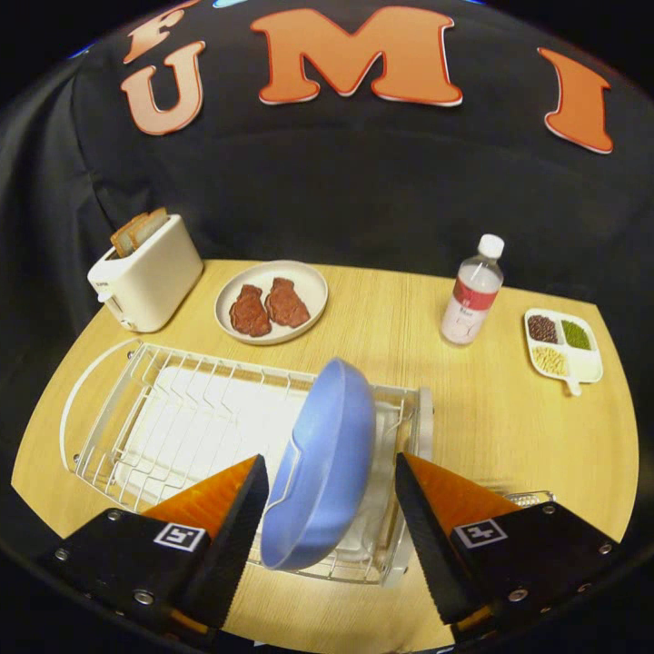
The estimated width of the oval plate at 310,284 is 193 mm.
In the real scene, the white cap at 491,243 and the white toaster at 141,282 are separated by 490 mm, point to point.
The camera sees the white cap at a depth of 286 mm.
